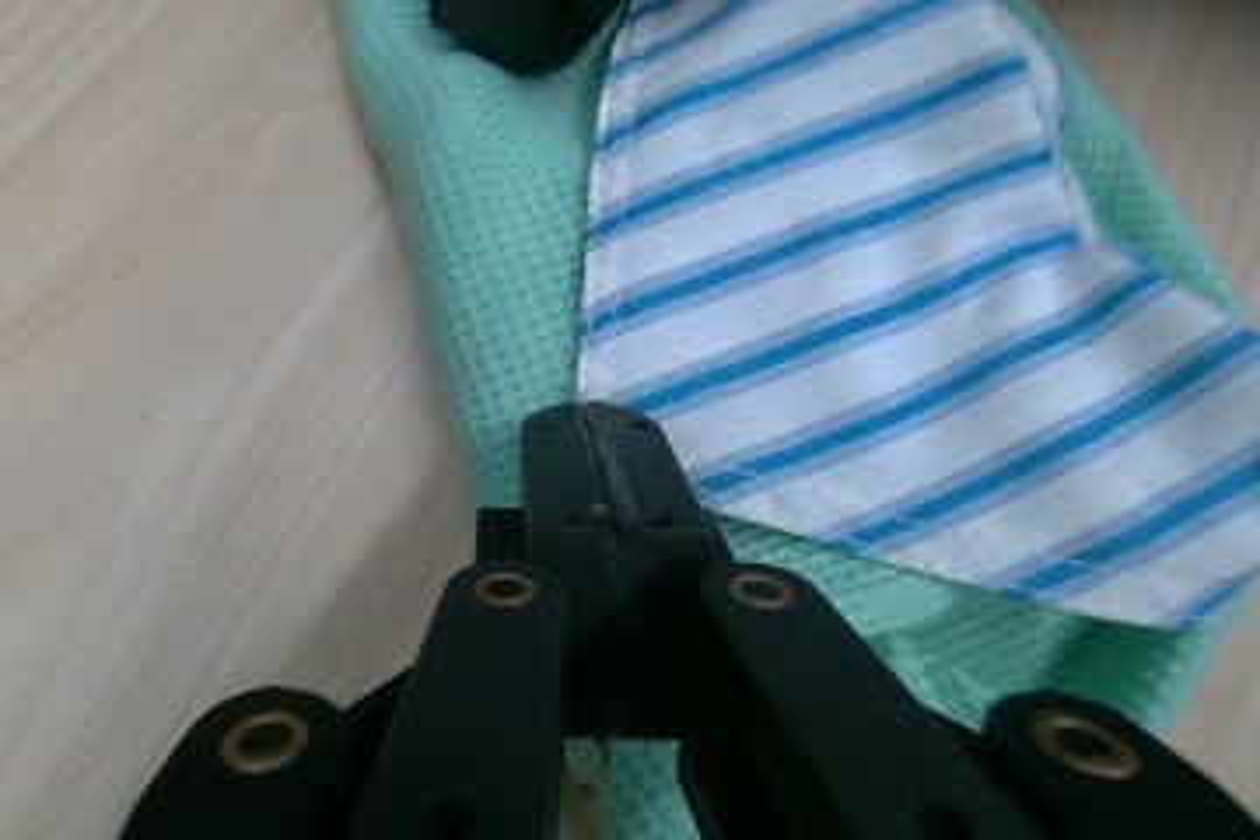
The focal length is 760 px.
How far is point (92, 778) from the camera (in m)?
0.10
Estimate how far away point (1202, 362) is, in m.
0.10
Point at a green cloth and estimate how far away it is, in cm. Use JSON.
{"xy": [484, 131], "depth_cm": 11.4}
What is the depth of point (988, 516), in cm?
10.0
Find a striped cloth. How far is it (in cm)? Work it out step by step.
Location: (936, 386)
Edge pixels: (584, 282), (1237, 324)
Size in pixels = sqrt((1237 - 584)^2 + (324 - 282)^2) = 654 px
Actual size ≈ 9.2 cm
Depth = focal length * actual size / size in pixels = 760 * 9.2 / 654 = 10.7 cm
